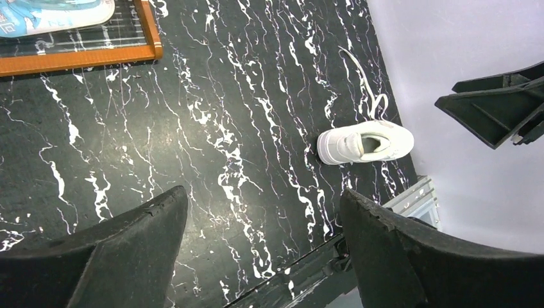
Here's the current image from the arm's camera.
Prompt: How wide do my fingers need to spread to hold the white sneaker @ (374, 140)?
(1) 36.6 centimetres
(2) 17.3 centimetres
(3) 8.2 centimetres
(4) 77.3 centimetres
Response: 3

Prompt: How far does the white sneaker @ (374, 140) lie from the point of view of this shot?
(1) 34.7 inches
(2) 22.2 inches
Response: 2

